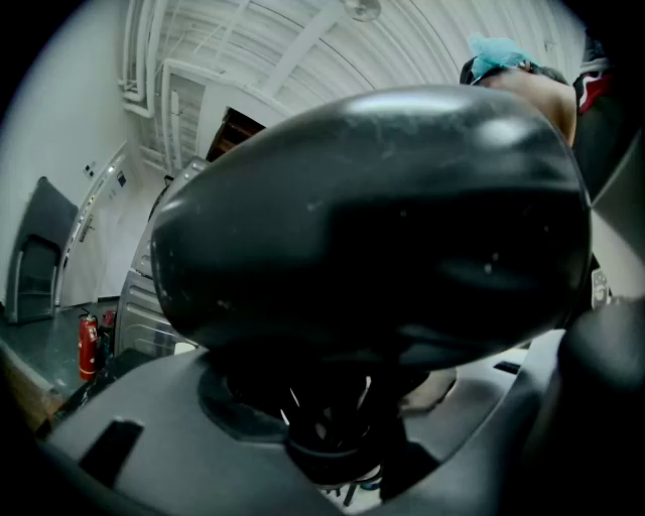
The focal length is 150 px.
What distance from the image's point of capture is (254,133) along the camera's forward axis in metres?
1.26

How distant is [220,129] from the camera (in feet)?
3.59

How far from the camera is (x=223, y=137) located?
122.4cm
